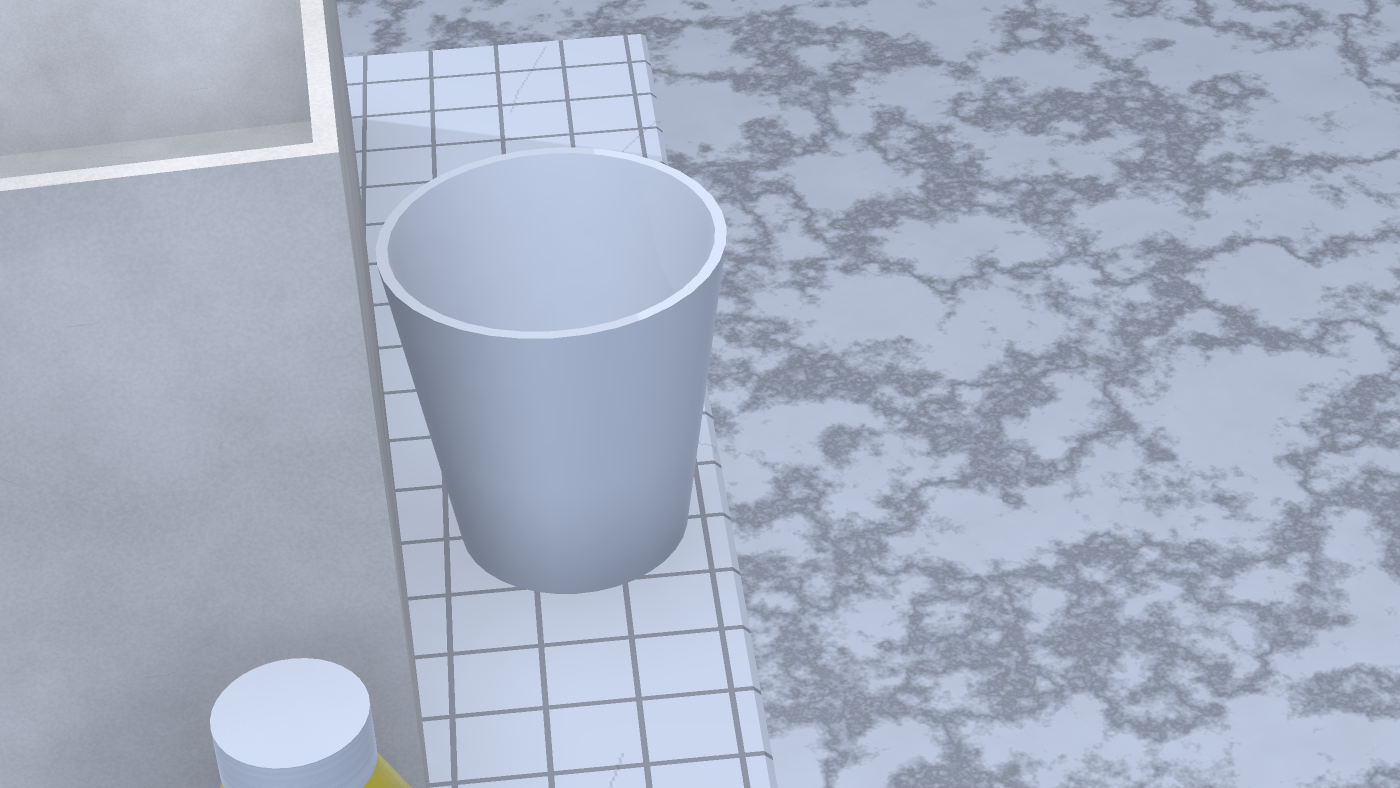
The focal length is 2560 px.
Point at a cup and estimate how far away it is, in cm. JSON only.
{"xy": [562, 407], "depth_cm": 63.8}
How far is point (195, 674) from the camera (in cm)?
51.2
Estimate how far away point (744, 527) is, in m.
2.021
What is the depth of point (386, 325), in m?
0.793
